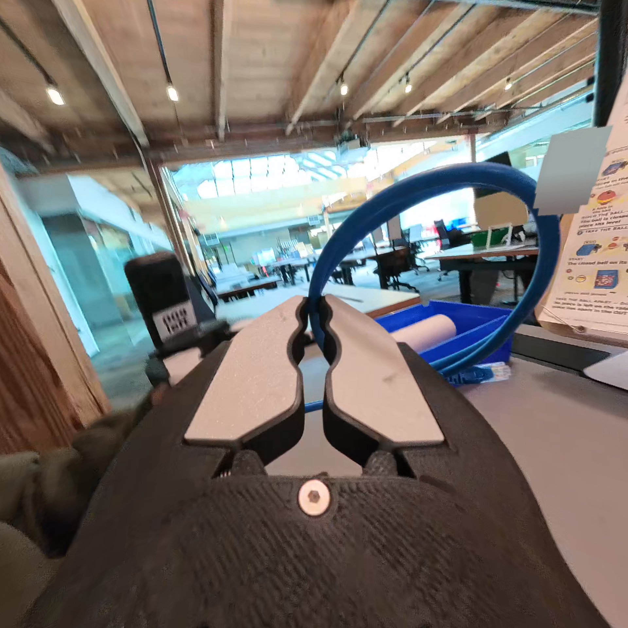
The point at 322,103 sits 4.78 m from the camera.
Comparing the point at 207,150 with the point at 404,443, the object at greater depth is the point at 207,150.
Between the point at 214,315 and the point at 490,284, the greater distance from the camera belongs to the point at 490,284.
The distance between the lens and the point at 256,404 is 0.07 m.
In this image, the depth of the point at 120,55 is roughly 2.93 m.
